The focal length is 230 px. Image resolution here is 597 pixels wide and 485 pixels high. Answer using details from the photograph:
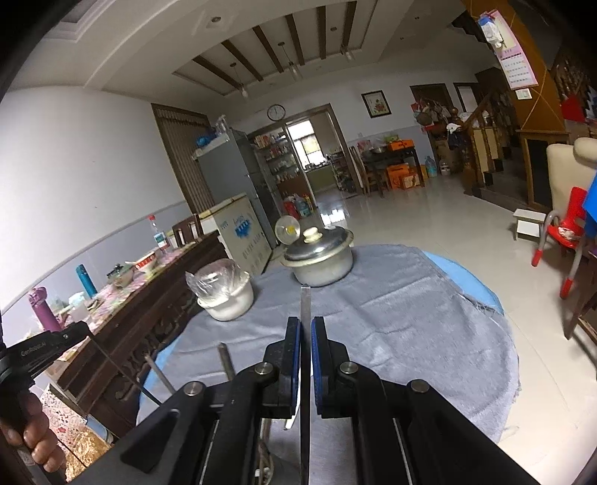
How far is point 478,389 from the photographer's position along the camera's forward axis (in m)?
0.21

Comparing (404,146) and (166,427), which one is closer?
(166,427)

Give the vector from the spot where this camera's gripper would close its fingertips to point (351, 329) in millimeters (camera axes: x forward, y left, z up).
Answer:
(318, -98, -98)

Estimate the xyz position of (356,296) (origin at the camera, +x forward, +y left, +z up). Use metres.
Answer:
(0.542, -0.130, -0.080)

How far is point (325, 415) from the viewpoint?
0.224 ft

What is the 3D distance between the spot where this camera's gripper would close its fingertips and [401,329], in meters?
0.33

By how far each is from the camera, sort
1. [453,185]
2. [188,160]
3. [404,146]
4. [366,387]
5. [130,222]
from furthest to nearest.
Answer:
[404,146] → [453,185] → [188,160] → [130,222] → [366,387]

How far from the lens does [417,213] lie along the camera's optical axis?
2.52m

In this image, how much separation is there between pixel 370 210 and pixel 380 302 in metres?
3.07

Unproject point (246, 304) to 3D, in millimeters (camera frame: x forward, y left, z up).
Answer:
(662, 167, -121)

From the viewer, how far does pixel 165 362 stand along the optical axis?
0.54 m

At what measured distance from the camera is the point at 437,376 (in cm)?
27.2

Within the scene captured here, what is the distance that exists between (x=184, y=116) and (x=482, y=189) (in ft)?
14.27

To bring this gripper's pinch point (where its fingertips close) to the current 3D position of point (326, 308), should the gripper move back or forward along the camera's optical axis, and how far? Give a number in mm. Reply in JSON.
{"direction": "forward", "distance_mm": 416}

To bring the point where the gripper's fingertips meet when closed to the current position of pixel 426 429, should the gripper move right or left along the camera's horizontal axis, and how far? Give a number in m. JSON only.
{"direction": "right", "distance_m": 0.036}

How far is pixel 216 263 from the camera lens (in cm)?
67.6

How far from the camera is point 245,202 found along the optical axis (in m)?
2.61

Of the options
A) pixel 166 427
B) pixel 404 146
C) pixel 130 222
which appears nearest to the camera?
pixel 166 427

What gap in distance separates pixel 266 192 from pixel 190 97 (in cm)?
205.9

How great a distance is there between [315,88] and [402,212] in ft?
10.55

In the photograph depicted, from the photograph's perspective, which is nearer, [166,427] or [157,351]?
[166,427]

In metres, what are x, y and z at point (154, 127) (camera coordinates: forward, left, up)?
(1.983, 1.806, 1.660)

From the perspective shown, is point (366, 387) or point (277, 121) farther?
point (277, 121)

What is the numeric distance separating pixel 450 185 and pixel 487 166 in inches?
37.38

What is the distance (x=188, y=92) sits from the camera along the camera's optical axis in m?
2.35

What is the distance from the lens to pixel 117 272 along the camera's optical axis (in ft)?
2.58

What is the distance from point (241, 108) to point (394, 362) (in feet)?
16.93
